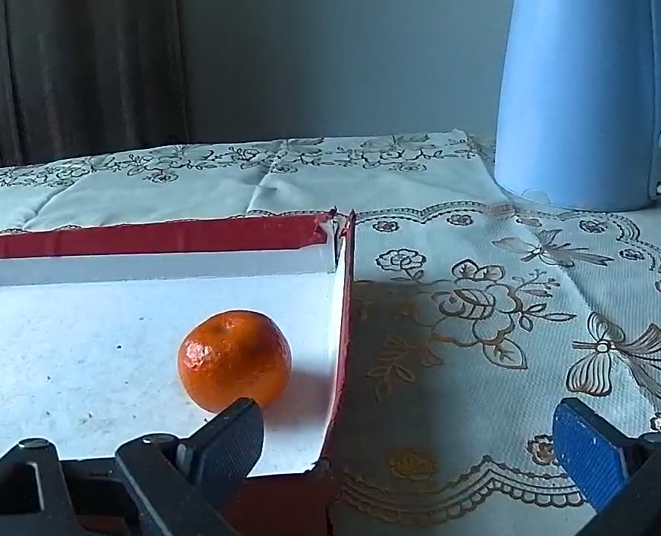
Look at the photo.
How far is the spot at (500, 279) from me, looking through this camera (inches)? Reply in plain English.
The spot at (500, 279) lies at roughly 12.1 in from the camera.

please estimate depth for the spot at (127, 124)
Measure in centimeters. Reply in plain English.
Relative to the camera, the spot at (127, 124) sits at a depth of 121.6 cm.

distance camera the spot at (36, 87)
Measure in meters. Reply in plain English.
The z-distance from the camera to the spot at (36, 87) is 0.933 m.

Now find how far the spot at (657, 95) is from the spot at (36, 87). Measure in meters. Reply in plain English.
As the crow flies, the spot at (36, 87) to the spot at (657, 95) is 1.007 m.

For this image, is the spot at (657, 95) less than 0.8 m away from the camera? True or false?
True.

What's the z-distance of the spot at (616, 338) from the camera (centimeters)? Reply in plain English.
From the viewpoint of this photo, the spot at (616, 338) is 24.8 cm away.

